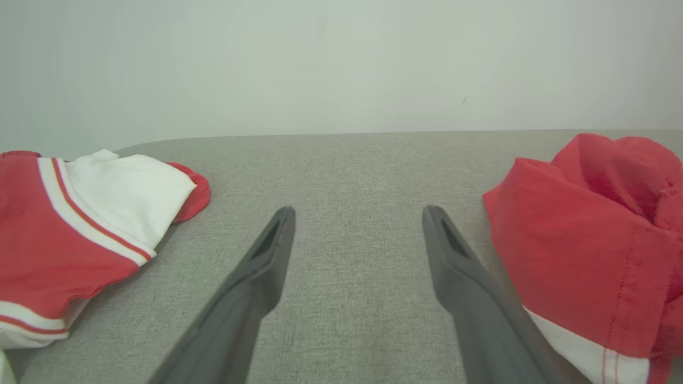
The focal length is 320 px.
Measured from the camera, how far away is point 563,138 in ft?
1.413

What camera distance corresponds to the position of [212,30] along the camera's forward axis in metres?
0.562

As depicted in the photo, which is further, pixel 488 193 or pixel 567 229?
pixel 488 193

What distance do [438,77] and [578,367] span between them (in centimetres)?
55.3

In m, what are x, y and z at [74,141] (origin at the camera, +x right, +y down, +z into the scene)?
(-0.554, -0.104, 0.654)

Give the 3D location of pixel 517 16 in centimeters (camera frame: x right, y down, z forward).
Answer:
(31.7, -31.7, 55.2)

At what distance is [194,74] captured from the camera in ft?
1.954

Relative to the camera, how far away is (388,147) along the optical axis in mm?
409

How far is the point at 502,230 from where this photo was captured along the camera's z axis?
21.2 cm

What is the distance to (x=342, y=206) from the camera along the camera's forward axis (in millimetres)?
291

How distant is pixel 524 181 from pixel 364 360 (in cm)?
15.1

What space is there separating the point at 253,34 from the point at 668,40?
79.7 centimetres

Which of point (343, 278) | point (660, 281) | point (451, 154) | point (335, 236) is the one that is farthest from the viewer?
point (451, 154)

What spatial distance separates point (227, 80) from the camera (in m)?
0.601

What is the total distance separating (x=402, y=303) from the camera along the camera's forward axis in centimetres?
20.5

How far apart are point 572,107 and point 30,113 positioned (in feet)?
3.626

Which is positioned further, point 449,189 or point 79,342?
point 449,189

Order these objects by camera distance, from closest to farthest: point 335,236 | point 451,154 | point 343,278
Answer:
point 343,278, point 335,236, point 451,154

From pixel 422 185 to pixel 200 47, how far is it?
0.493m

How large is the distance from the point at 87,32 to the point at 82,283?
56.6 cm

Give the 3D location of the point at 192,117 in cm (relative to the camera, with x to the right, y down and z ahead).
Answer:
(-29.5, -14.7, 63.4)

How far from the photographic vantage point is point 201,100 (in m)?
0.617

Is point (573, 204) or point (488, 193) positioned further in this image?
point (488, 193)
